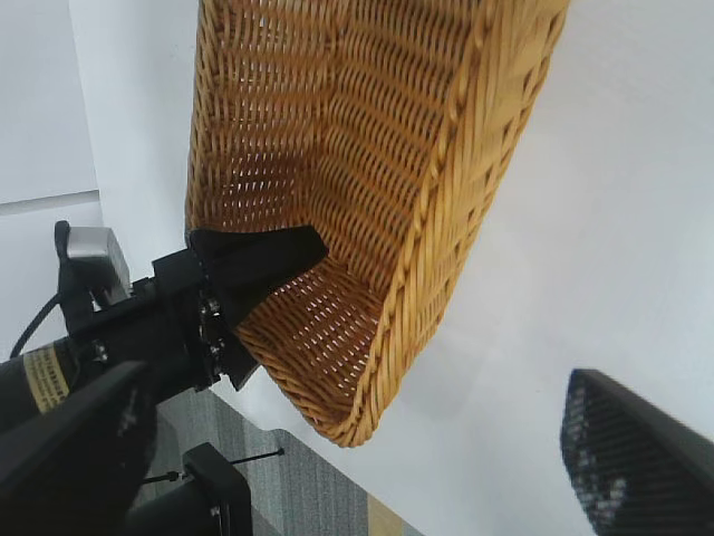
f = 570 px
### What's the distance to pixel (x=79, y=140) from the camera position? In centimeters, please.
71.6 centimeters.

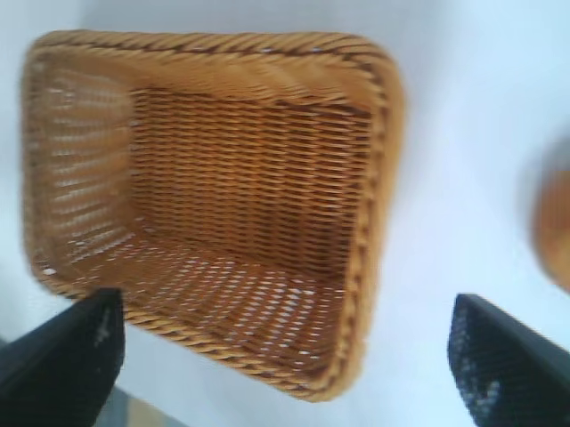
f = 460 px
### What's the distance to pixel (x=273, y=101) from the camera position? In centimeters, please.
31.5 centimeters.

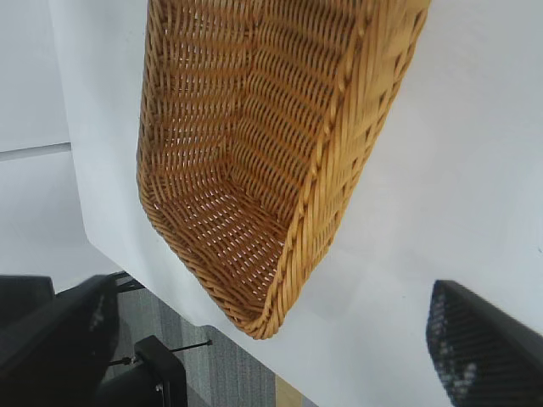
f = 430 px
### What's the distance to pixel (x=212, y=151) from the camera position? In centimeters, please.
37.9 centimeters.

